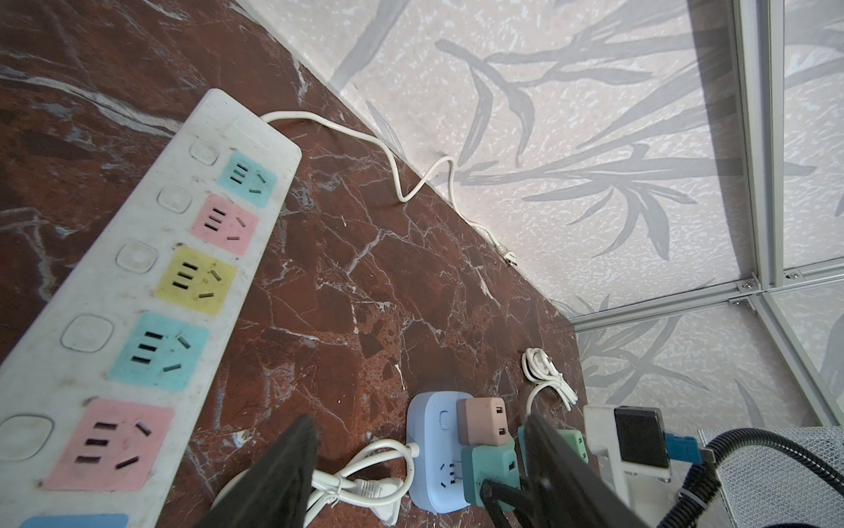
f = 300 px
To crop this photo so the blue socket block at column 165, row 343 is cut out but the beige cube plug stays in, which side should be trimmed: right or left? Left.
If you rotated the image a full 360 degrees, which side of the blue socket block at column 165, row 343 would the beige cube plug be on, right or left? Right.
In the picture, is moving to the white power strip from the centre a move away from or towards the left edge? Towards.
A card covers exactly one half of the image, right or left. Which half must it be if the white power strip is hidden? Left.
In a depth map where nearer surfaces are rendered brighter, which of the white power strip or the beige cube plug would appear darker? The beige cube plug.
